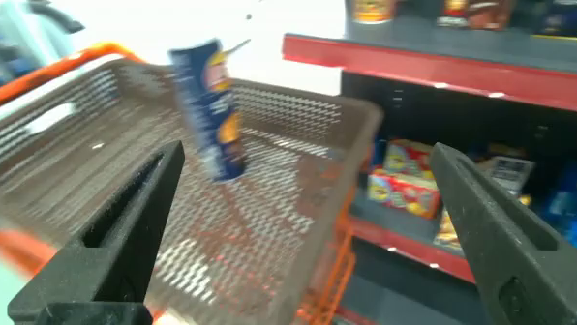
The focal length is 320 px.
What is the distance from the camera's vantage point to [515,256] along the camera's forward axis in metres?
0.08

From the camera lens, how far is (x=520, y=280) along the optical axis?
0.259 ft

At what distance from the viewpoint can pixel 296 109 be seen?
1.686 feet

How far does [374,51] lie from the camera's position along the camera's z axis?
1.614 ft

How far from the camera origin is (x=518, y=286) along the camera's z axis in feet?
0.26

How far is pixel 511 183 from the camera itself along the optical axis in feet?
2.10

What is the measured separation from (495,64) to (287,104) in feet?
0.95

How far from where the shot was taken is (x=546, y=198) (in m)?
0.63

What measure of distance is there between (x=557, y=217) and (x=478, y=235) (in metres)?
0.68

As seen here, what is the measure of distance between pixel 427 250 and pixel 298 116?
435mm

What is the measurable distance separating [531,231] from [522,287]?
1.6 cm

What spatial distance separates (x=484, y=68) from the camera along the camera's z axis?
0.42 meters

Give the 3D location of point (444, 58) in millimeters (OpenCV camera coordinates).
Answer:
(215, -143, 442)

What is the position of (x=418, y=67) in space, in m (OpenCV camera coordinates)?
(0.188, -0.138, 0.465)

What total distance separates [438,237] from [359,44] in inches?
17.64

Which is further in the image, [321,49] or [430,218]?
[430,218]

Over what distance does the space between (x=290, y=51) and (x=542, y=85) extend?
14.44 inches

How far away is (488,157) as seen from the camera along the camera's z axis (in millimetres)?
643

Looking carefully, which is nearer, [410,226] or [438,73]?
[438,73]

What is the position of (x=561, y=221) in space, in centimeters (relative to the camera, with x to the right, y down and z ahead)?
(50.7, 10.9, 59.0)

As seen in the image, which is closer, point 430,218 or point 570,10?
point 570,10
